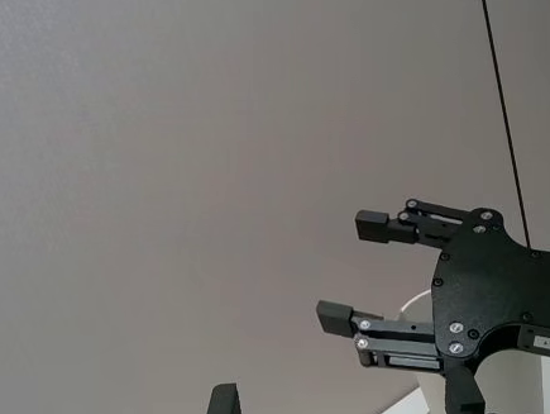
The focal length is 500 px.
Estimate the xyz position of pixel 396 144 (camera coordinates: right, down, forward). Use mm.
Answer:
(95, -49, 386)

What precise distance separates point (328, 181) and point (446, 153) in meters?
0.117

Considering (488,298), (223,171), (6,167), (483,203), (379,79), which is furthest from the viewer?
(483,203)

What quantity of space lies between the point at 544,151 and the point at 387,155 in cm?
18.8

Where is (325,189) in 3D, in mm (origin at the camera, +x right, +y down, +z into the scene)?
(37, -13, 362)

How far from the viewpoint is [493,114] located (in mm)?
427

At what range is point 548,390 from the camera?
1.148 feet

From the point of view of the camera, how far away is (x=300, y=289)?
0.359 meters

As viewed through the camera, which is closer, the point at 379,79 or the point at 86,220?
the point at 86,220

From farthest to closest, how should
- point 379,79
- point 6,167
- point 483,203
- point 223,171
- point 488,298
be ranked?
point 483,203
point 379,79
point 223,171
point 6,167
point 488,298

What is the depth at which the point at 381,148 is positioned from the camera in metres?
0.380

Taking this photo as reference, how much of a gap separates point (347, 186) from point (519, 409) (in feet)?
0.612

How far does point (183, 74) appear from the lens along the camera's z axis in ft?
1.035

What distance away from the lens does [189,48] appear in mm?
316

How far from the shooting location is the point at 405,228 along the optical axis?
0.894 feet

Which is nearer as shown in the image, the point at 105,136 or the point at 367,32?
the point at 105,136

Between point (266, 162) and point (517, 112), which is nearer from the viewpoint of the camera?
point (266, 162)

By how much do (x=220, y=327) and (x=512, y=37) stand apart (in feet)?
1.159

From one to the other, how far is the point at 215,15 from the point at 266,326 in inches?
8.17

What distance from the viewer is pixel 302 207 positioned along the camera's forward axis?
1.166ft

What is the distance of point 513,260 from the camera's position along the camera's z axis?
21.8 cm

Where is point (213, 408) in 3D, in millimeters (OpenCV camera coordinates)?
(-20, 65, 162)

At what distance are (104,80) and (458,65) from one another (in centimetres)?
27.7
